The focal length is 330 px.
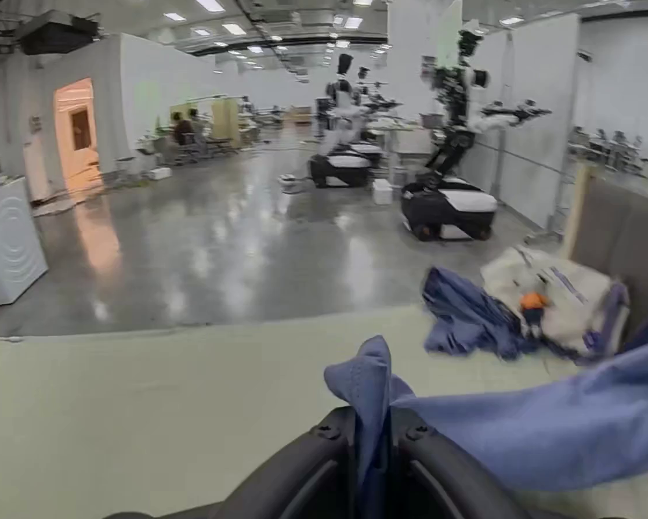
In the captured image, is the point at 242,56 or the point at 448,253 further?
the point at 242,56

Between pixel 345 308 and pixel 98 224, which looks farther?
pixel 98 224

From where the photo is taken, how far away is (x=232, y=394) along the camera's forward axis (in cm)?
58.8

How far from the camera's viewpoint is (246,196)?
3781mm

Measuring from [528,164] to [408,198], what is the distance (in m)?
1.196

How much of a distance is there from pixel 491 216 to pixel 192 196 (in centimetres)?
348.2

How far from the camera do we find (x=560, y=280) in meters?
0.634

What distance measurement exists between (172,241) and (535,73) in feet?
11.036

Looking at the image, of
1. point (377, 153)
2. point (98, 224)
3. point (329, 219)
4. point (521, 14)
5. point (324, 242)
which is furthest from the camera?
point (521, 14)

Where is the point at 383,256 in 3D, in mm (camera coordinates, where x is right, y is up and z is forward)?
(391, 22, 2160)

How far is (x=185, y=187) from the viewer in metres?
4.535

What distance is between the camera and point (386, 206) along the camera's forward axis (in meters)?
3.110

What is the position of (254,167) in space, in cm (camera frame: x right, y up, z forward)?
(-117.3, 152.2, 532.8)

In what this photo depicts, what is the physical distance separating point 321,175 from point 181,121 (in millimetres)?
3973

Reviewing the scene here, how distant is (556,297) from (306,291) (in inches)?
54.33

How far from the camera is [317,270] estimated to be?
2.055 metres

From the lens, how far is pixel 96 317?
5.649 feet

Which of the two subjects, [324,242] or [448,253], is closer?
[448,253]

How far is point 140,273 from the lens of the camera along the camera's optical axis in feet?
7.214

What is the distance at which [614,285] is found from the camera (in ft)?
1.812

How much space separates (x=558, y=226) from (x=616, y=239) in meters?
1.967

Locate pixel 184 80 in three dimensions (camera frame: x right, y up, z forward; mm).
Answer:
(-3162, 3878, 6230)

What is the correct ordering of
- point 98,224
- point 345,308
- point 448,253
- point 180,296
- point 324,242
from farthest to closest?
1. point 98,224
2. point 324,242
3. point 448,253
4. point 180,296
5. point 345,308
